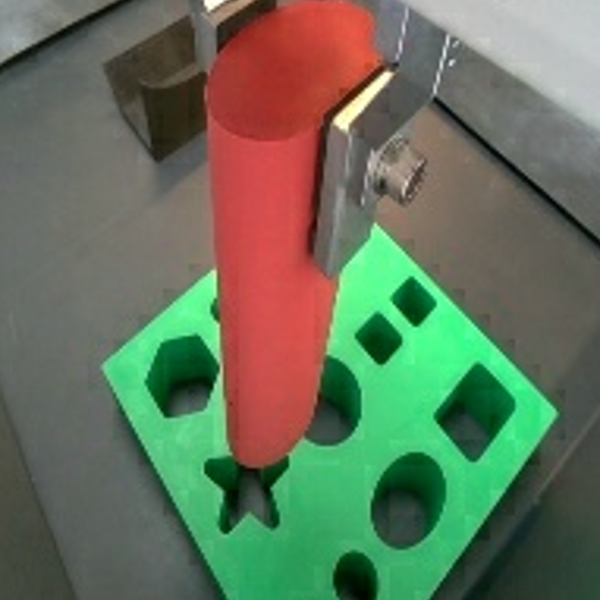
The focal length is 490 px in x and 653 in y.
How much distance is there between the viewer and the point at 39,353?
0.41 meters

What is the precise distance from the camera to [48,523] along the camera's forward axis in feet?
1.14

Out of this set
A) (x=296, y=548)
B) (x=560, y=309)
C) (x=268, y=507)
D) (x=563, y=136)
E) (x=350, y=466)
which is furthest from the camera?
(x=563, y=136)

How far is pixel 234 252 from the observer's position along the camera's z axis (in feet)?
0.48

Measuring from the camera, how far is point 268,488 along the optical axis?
35.9 centimetres

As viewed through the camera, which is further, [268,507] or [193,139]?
[193,139]

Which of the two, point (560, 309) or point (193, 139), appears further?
point (193, 139)

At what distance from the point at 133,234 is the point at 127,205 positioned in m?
0.03

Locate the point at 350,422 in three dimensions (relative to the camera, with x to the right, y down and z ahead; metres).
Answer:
(0.038, 0.072, 0.390)

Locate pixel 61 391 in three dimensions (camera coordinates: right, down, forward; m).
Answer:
(-0.198, 0.057, 0.391)

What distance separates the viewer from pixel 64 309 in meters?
0.42

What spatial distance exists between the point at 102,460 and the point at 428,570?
0.24 meters

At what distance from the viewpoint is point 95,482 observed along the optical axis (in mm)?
361

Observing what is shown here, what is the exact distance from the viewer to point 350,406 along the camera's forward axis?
38.0cm

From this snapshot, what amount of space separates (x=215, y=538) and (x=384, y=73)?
246 millimetres

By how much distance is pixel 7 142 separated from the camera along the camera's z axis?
1.688 ft

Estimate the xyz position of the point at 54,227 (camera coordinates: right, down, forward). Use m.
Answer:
(-0.243, -0.054, 0.466)

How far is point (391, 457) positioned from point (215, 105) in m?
0.25

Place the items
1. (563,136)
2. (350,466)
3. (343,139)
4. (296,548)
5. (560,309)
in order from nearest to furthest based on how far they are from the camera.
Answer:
(343,139) → (296,548) → (350,466) → (560,309) → (563,136)

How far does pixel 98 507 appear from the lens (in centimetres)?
35.3

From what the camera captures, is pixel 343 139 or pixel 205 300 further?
pixel 205 300

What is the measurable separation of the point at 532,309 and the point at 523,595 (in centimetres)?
20.7

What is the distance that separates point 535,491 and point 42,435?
1.238ft
